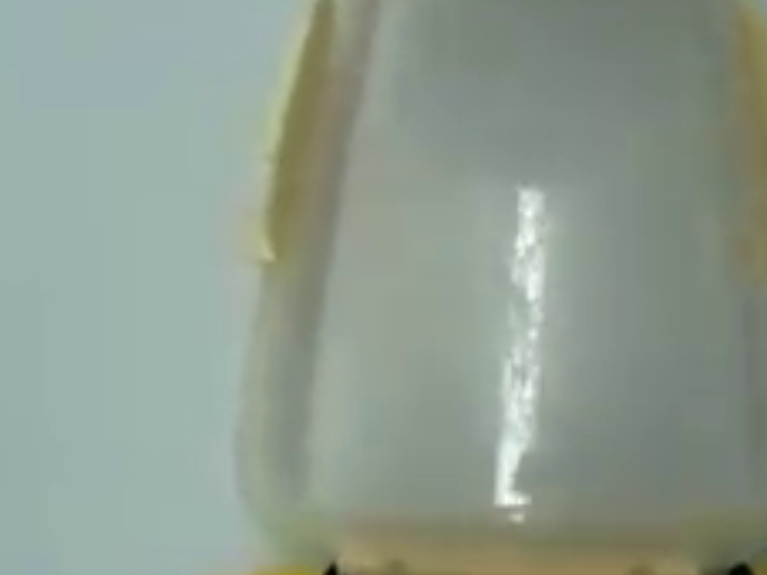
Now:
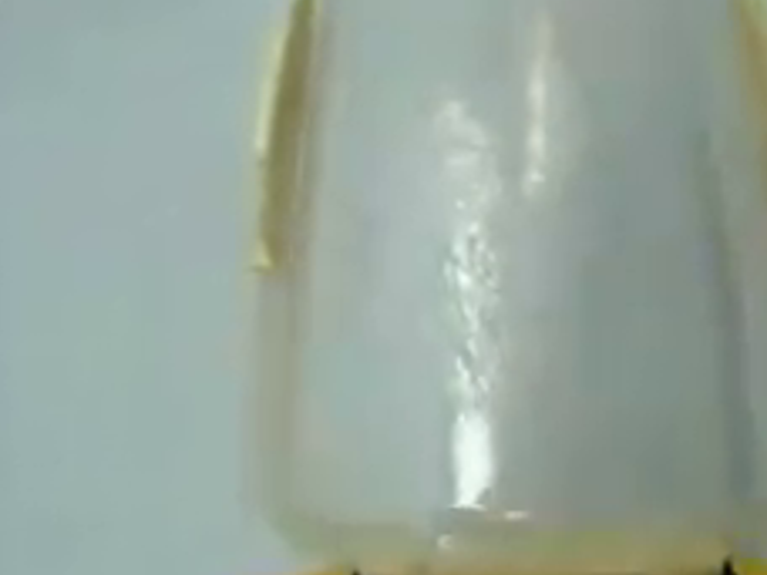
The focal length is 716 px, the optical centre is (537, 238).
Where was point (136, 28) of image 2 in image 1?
out of view
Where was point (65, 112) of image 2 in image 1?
out of view
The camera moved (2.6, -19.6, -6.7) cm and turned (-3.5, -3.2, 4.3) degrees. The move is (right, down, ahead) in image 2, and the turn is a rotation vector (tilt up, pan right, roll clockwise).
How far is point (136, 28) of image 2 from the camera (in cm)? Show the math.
Match in image 1: out of view, so can't triangulate
Depth by eye ≈ 38.6 cm
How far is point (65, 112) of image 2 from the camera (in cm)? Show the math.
Match in image 1: out of view, so can't triangulate
Depth by eye ≈ 36.6 cm
